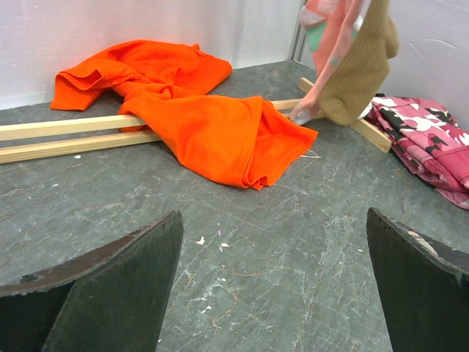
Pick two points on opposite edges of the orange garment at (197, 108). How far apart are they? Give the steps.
Real size ≈ 35.8 cm
Opposite edges: (86, 59), (300, 155)
Size in the image = √((300 - 86)² + (155 - 59)²) = 235 px
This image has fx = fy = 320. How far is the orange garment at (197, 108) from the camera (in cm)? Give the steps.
Depth = focal length · real size / size in the image = 320 · 35.8 / 235 = 48.7 cm
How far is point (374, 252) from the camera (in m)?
0.136
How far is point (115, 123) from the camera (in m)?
0.399
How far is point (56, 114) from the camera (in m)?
0.454
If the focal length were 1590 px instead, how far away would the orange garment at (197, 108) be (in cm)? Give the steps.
Depth = focal length · real size / size in the image = 1590 · 35.8 / 235 = 242.2 cm
